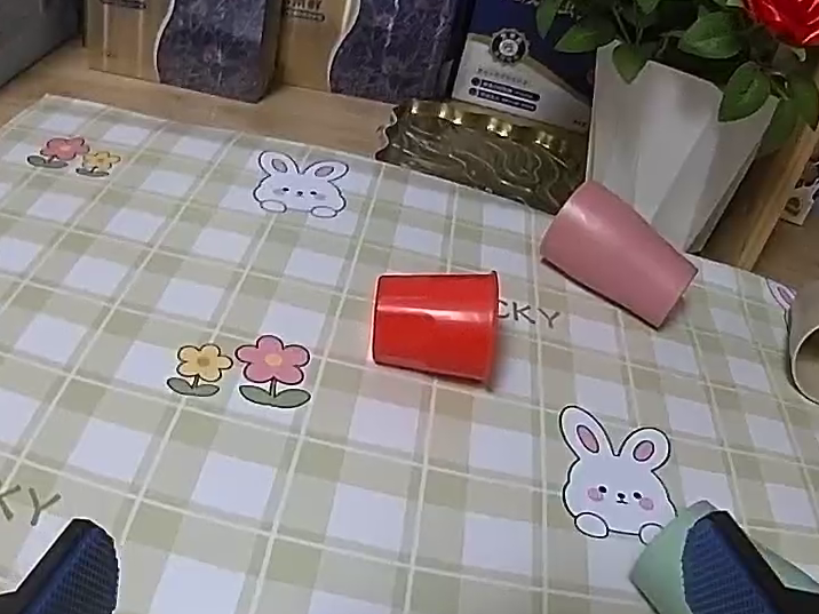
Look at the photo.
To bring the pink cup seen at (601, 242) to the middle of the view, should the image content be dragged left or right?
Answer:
left
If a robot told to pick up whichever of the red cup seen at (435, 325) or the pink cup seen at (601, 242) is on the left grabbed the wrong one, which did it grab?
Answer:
the pink cup
